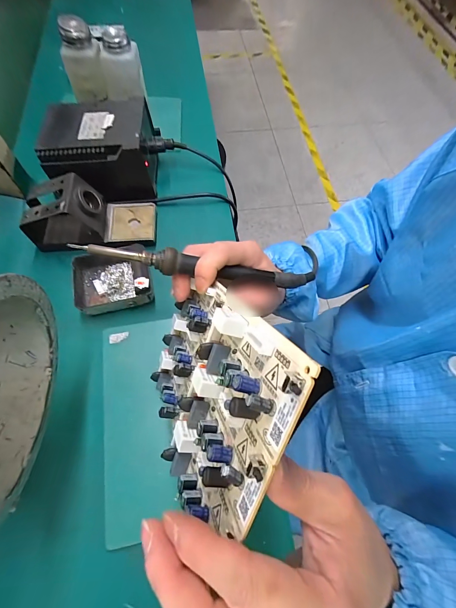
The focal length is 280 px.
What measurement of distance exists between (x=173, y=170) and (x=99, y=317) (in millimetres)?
288

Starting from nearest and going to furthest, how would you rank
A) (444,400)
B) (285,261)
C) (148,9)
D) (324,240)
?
(444,400)
(285,261)
(324,240)
(148,9)

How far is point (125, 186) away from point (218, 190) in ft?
0.526

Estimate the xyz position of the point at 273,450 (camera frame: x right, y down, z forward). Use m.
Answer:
(0.019, 0.063, 0.118)

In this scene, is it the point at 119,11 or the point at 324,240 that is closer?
the point at 324,240

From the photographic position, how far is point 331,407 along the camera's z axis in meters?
0.413

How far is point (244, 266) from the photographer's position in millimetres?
249

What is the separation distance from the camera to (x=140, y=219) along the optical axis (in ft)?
1.359

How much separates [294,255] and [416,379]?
0.517ft

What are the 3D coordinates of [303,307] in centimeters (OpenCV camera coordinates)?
(8.0, 0.4, 29.5)

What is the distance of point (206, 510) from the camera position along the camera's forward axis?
0.505 ft

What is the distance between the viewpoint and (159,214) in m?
0.442

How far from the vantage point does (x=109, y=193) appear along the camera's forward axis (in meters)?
0.417

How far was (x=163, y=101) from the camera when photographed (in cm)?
56.2

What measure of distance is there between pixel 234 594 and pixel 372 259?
0.333 metres

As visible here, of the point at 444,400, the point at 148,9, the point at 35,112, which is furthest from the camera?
the point at 148,9

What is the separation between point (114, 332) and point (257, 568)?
11.21 inches

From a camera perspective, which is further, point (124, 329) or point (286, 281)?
point (124, 329)

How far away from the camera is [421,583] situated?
0.481 ft

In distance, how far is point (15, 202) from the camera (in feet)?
1.369

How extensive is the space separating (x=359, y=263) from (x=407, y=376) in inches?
6.16

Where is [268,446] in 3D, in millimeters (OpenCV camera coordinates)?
(18, 63, 121)

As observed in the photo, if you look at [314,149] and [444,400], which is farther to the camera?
[314,149]
